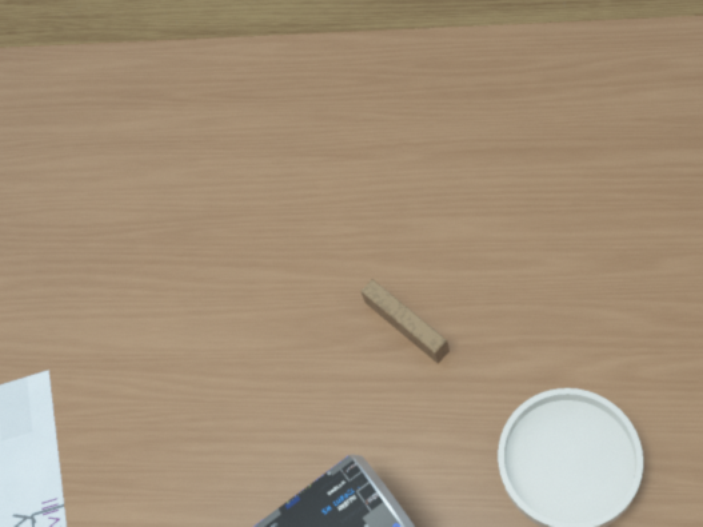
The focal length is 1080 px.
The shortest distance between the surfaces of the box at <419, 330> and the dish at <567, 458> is 5 cm.
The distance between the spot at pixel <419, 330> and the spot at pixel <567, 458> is 11 cm.
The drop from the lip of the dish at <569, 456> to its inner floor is 1 cm.
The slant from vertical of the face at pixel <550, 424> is 90°.
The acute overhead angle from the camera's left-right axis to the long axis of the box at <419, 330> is 44°.
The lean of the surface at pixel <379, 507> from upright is 86°.
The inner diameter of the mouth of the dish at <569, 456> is 7 cm.
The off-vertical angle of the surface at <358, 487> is 71°.
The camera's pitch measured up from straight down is 27°.
